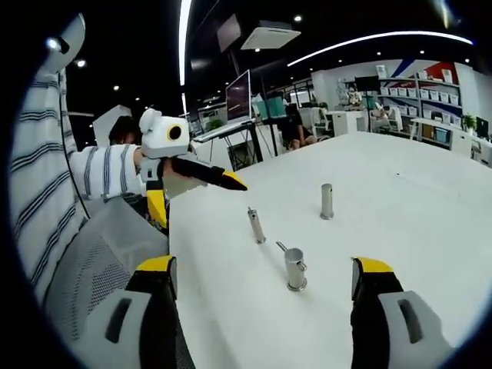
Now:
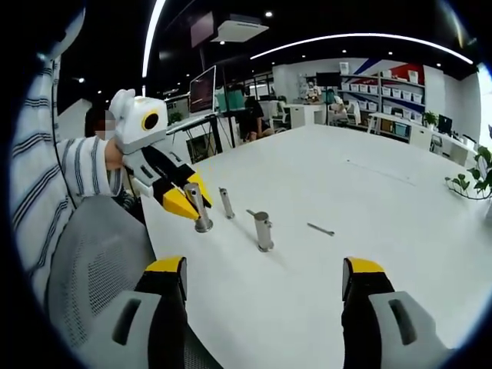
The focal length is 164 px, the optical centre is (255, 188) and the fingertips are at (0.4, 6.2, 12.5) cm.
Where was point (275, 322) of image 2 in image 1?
out of view
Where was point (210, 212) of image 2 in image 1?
[238, 232]
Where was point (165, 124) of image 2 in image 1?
[187, 136]
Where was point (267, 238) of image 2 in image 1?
[299, 278]
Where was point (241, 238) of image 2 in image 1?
[269, 270]
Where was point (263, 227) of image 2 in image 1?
[295, 267]
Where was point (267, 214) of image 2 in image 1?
[300, 252]
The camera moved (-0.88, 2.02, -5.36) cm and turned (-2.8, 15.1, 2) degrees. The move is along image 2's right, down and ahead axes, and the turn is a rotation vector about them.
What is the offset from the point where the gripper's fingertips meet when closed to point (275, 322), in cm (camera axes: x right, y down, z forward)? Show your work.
Match in image 1: out of view, so can't triangulate
Depth: about 14.0 cm
Right of the camera: about 2.3 cm
Down from the camera: about 15.4 cm
From the fingertips = (right, down, depth) - fingertips = (2.3, 15.4, 14.0) - (0.4, 6.2, 12.5) = (1.9, 9.2, 1.5) cm
Between the fingers? no
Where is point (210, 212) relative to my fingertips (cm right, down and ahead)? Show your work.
Match in image 1: (238, 232)
Lens distortion: too large to triangulate
Depth: about 34.3 cm
Right of the camera: about -9.9 cm
Down from the camera: about 5.2 cm
From the fingertips = (right, down, depth) - fingertips = (-9.9, 5.2, 34.3) - (0.4, 6.2, 12.5) = (-10.3, -1.0, 21.8) cm
Between the fingers? no
